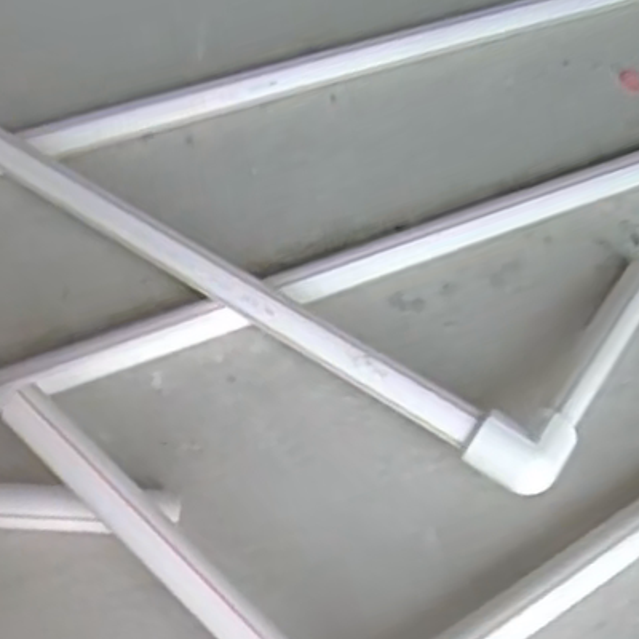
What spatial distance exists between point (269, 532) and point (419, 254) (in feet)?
0.739

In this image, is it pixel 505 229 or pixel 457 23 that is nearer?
pixel 505 229

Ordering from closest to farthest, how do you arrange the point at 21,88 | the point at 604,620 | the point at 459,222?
1. the point at 604,620
2. the point at 459,222
3. the point at 21,88

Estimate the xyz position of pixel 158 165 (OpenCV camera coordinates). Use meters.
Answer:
(-0.119, -0.114, 0.740)

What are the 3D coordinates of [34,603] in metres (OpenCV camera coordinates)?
(-0.157, 0.156, 0.535)

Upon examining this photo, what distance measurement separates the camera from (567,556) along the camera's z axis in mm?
579

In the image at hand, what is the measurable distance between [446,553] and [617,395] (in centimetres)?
17.0

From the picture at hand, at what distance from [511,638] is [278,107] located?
0.433 metres

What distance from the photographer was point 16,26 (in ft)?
2.695

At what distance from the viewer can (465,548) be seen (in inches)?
23.34

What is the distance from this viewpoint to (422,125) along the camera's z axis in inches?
31.65

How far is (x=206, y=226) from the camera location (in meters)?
0.720

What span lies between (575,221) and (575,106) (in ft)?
0.475

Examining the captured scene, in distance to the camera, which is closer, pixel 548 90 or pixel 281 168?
pixel 281 168

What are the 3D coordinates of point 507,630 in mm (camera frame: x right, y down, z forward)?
(99, 165, 542)

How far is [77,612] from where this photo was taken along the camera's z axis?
1.760 feet

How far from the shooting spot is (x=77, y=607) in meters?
0.538

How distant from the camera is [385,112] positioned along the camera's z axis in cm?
80.3

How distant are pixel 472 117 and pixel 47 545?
1.555ft

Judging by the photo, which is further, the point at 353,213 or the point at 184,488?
the point at 353,213

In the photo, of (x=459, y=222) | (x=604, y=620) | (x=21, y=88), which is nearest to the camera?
(x=604, y=620)

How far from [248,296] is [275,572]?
0.548 ft

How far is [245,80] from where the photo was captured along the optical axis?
2.522 ft
